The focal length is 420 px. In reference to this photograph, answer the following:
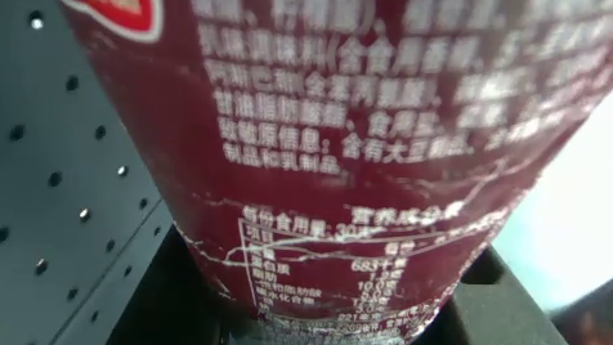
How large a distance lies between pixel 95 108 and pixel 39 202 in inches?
1.51

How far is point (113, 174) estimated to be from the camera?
169 millimetres

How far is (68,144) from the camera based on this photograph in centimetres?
14.1

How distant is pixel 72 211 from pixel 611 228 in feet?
1.026

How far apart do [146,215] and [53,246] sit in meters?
0.054

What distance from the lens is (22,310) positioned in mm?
145

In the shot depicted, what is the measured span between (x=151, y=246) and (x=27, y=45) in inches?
4.86

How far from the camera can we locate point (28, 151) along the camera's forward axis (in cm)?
12.7

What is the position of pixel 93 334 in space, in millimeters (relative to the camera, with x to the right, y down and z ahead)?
(-100, 76, 189)

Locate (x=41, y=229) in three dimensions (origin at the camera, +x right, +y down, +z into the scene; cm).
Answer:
(-9.3, 2.0, 14.2)

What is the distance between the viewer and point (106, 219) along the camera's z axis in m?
0.174

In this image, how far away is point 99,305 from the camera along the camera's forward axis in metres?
0.187

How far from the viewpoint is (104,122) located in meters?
0.155

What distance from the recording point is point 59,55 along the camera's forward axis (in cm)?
12.7

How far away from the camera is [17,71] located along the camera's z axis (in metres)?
0.115

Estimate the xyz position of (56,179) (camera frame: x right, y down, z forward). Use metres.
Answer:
(-0.088, 0.002, 0.143)
